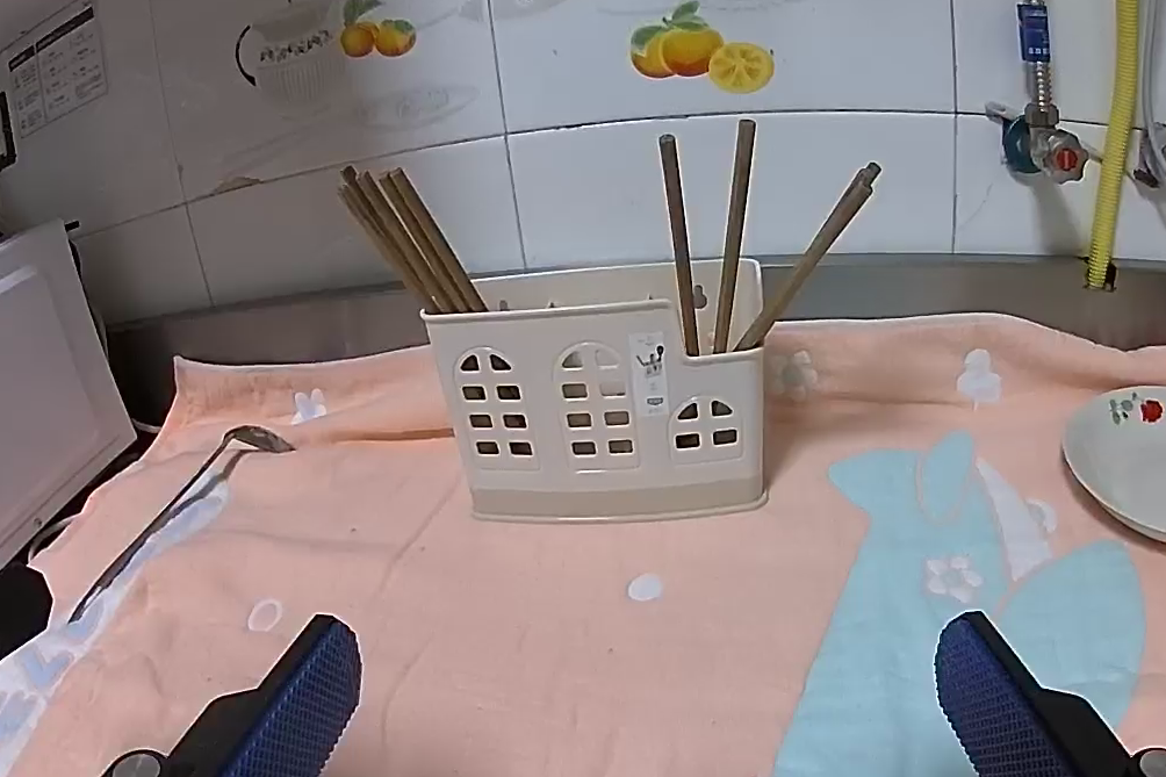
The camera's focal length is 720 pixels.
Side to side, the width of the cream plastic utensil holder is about 18.6 cm.
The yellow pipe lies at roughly 39.6 cm from the camera.
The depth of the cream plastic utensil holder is 41.0 cm.
